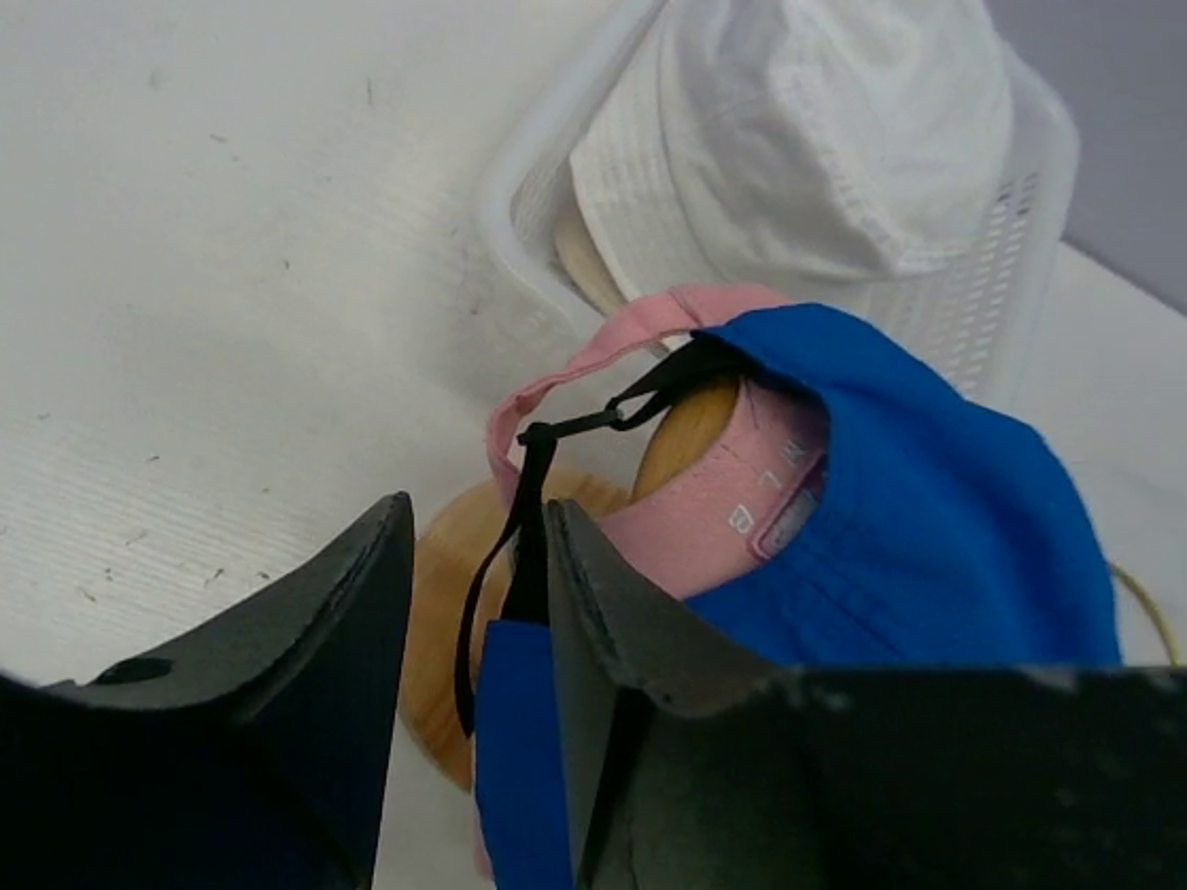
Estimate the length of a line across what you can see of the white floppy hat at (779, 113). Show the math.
Actual size ≈ 19.2 cm
Edge pixels: (604, 104), (1012, 127)
Size in the image = sqrt((1012 - 604)^2 + (127 - 104)^2) = 409 px
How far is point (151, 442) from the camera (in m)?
0.356
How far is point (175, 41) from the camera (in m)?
0.417
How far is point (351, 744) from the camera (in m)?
0.088
